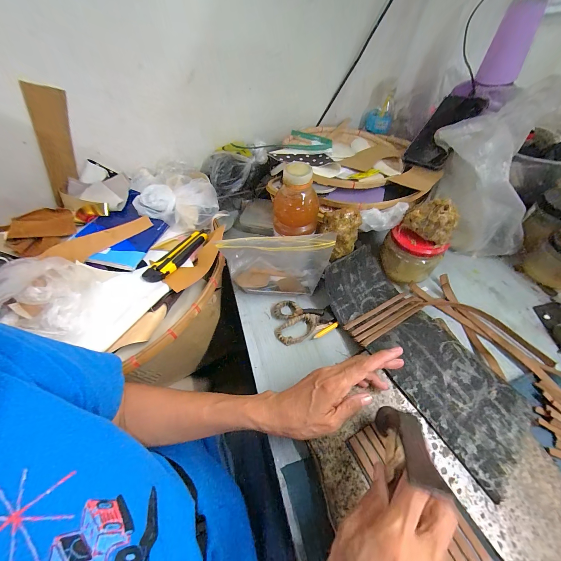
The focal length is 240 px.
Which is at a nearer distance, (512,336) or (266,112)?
(512,336)

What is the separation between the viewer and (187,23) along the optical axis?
0.314m

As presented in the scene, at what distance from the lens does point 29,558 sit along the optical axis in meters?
0.140

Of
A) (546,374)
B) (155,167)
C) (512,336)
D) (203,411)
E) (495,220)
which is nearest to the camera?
(203,411)

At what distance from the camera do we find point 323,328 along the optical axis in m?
0.399

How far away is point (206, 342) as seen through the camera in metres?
0.501

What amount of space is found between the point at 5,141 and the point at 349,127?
2.215ft

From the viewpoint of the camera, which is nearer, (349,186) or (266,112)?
(349,186)

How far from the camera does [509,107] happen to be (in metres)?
0.359

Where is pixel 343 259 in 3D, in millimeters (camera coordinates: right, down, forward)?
(104, -34, 405)

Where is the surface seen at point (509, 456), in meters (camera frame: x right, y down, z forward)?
(0.256, 0.197, 0.274)

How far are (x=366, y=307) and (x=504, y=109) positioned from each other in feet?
1.167

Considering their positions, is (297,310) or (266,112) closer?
(297,310)

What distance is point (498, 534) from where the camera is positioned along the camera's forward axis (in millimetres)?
240

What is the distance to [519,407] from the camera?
301mm

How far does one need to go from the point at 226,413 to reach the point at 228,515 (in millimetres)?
146

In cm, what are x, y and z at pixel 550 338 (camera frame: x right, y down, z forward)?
(41.9, 9.0, 37.9)

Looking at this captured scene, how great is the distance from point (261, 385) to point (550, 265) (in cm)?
52.6

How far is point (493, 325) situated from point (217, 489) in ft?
1.572

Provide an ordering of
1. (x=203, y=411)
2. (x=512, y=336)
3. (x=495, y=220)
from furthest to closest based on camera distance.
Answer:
(x=495, y=220) → (x=512, y=336) → (x=203, y=411)

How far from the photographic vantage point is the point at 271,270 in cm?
45.0

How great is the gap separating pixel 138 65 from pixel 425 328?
0.631 metres

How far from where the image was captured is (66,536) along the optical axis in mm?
159
